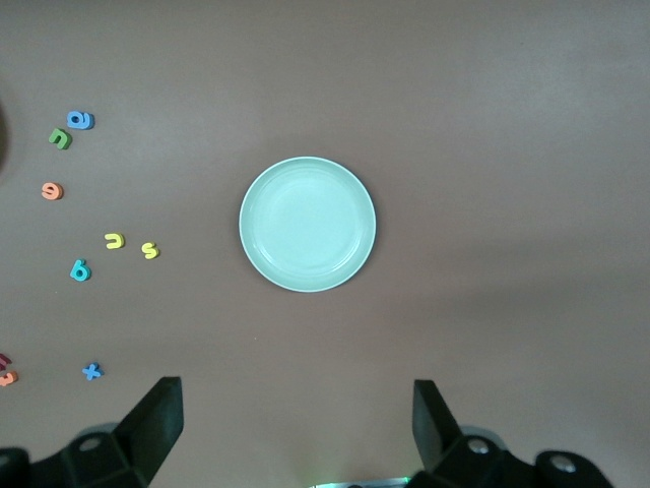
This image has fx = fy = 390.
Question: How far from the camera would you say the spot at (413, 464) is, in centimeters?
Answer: 67.3

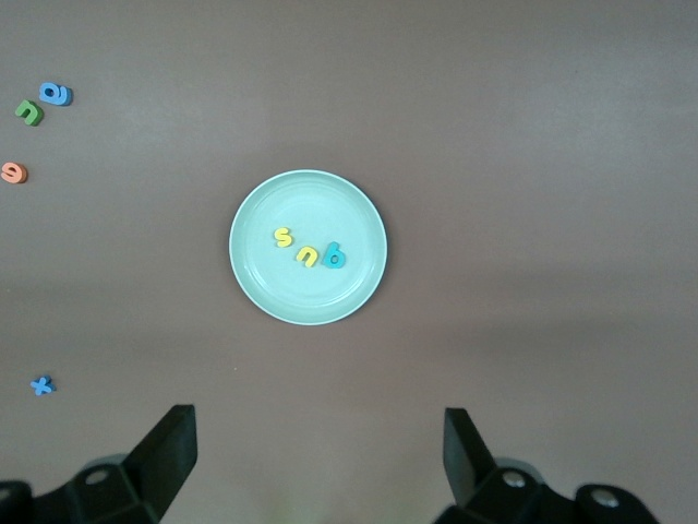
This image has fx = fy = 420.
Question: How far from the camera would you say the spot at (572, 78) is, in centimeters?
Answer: 51.3

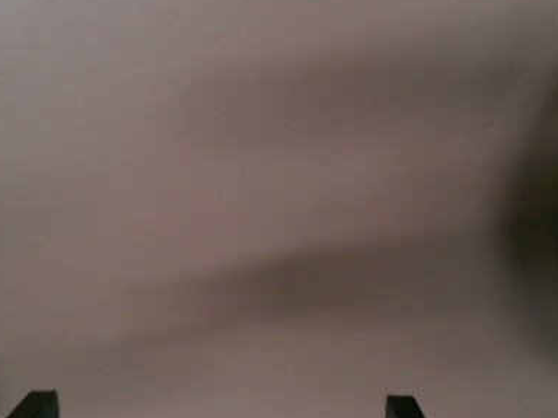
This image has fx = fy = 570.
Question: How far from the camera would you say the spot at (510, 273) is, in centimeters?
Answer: 24.1

